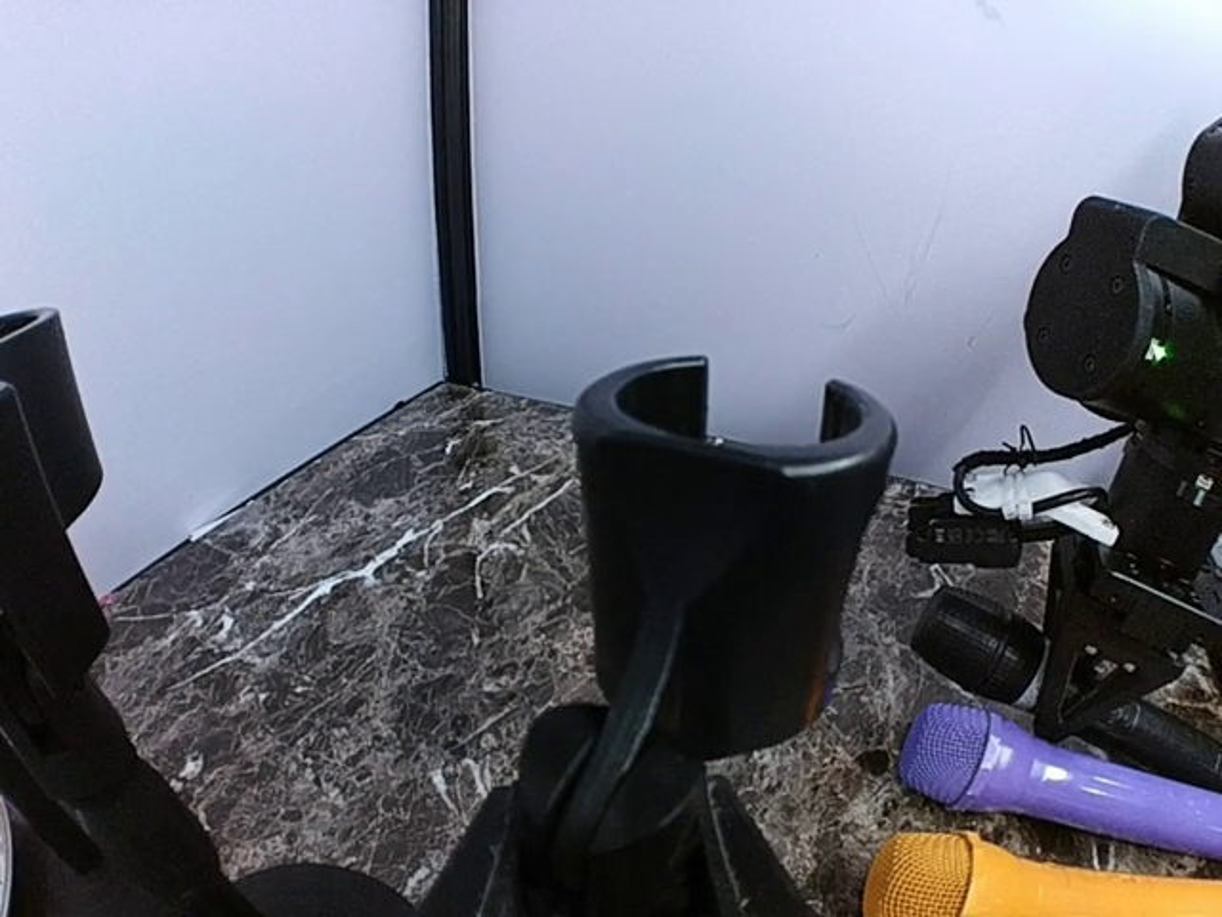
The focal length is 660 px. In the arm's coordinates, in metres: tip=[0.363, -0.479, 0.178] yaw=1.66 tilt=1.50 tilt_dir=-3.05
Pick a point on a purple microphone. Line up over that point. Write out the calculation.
Purple microphone: pixel (965, 759)
Spot straight below the gripper: (611, 808)
Gap right in the picture ≈ 0.149 m
Gap up in the picture ≈ 0.083 m
Picture right, in the arm's axes = (cos(yaw), sin(yaw)) = (cos(1.66), sin(1.66)) = (-0.089, 0.996)
Picture up, in the arm's axes = (-sin(yaw), cos(yaw)) = (-0.996, -0.089)
Move = gap right × picture right + gap up × picture up = 0.149 × (-0.089, 0.996) + 0.083 × (-0.996, -0.089) = (-0.096, 0.141) m
Target = tip + move = (0.363, -0.479) + (-0.096, 0.141) = (0.267, -0.338) m
Length of the move = √((-0.096)² + 0.141²) = 0.171 m
Lined up already (within 0.02 m)? 0.171 ≥ 0.02, so no
